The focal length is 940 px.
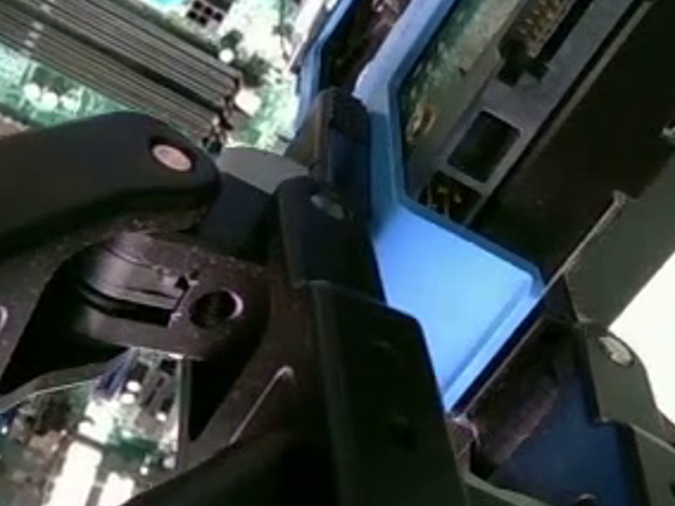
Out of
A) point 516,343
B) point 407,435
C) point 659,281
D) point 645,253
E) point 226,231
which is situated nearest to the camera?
point 407,435

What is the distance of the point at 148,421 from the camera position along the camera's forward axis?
0.460 meters

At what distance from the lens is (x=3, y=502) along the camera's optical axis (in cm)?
42.0

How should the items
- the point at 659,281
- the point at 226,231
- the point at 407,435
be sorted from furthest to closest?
1. the point at 659,281
2. the point at 226,231
3. the point at 407,435

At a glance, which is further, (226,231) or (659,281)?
(659,281)

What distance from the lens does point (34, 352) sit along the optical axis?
0.338 ft

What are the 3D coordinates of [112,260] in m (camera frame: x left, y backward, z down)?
(0.025, -0.105, 0.001)

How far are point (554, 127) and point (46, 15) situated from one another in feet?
0.888

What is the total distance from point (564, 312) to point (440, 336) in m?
0.019

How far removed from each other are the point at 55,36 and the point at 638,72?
27.8 cm

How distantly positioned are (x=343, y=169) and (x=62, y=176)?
5.3cm

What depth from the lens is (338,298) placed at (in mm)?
96

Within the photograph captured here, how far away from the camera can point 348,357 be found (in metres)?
0.088

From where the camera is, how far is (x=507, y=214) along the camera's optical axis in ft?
0.469

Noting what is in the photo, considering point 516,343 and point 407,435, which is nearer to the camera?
point 407,435

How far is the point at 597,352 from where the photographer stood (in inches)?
5.00

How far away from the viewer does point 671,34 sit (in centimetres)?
12.9

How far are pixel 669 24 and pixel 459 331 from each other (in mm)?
52

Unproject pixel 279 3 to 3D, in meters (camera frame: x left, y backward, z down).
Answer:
(0.022, -0.355, -0.094)

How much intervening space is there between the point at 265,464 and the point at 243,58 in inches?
11.83

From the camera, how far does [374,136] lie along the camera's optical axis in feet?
0.498

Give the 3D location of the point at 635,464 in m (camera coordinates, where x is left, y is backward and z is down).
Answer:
(-0.032, -0.099, 0.023)
